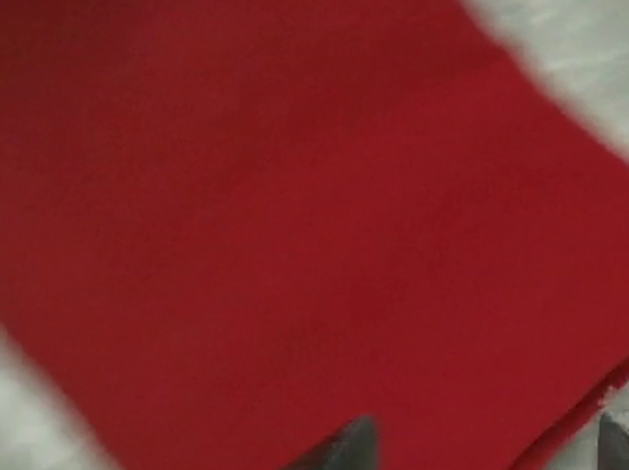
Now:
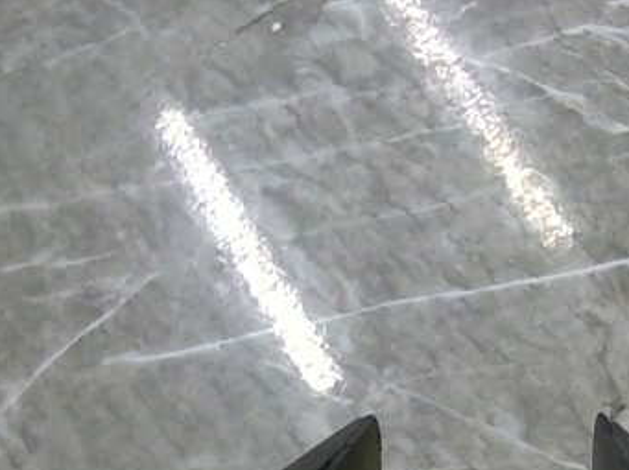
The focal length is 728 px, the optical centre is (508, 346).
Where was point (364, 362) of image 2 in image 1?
out of view
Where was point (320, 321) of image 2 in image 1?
out of view
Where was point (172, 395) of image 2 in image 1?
out of view
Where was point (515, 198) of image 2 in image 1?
out of view
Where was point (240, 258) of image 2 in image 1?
out of view
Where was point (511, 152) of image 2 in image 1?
out of view
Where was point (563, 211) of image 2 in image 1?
out of view
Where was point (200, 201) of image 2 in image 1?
out of view
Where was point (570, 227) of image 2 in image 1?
out of view
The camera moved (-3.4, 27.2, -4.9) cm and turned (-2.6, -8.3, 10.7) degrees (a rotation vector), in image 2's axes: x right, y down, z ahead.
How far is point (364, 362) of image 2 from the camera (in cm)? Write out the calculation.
Match in image 1: out of view, so can't triangulate
Estimated depth ≈ 32.1 cm
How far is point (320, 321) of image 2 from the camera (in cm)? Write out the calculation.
Match in image 1: out of view, so can't triangulate
Estimated depth ≈ 32.4 cm
